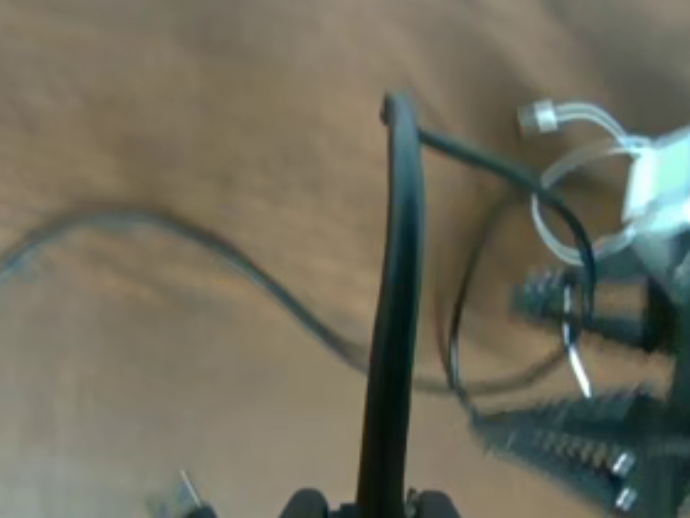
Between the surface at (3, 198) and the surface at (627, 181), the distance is 0.379 meters.
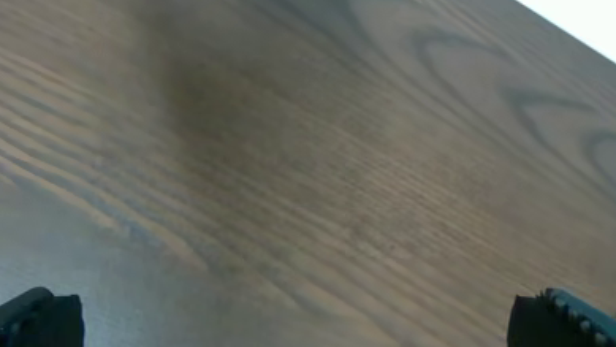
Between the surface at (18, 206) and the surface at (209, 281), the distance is 0.134 meters.
